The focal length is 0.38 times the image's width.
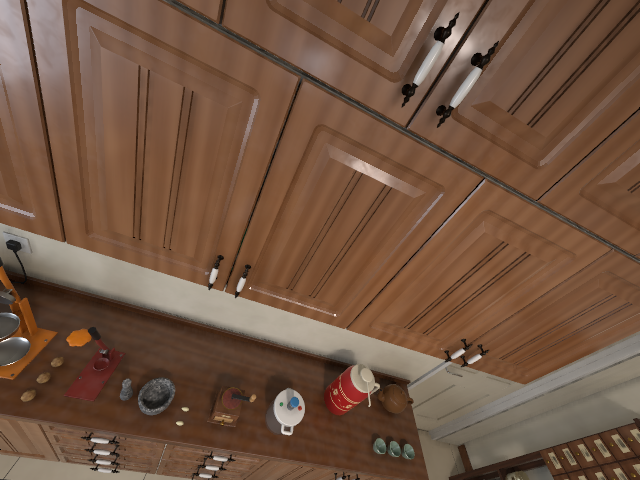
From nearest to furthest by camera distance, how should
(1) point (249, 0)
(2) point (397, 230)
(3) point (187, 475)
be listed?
1. (1) point (249, 0)
2. (2) point (397, 230)
3. (3) point (187, 475)

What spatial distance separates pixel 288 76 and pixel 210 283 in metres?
0.53

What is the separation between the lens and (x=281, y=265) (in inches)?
27.02

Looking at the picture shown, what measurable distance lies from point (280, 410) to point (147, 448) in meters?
0.60

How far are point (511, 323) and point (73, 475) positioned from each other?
7.131ft

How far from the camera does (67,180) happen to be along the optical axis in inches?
21.70

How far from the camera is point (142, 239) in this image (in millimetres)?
644

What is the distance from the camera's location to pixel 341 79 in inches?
16.87

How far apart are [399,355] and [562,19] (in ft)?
4.90

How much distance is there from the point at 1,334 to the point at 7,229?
41.4 centimetres

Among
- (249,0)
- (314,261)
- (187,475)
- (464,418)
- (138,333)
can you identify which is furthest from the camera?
(464,418)

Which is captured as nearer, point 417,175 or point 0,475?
point 417,175

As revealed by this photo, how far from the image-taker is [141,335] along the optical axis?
119.3 cm

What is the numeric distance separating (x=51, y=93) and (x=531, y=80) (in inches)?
32.53

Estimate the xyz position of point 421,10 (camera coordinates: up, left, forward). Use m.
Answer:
(0.341, -0.151, 0.381)

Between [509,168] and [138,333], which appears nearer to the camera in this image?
[509,168]

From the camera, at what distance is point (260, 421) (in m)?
1.15

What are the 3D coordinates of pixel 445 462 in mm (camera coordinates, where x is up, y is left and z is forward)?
(-1939, -1093, 2231)

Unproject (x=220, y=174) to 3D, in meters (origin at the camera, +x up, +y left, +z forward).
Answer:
(0.138, 0.210, 0.541)

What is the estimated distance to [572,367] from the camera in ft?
5.29

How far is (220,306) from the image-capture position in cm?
125.6

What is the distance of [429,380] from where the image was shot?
1.82 m

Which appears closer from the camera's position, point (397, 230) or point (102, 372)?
point (397, 230)
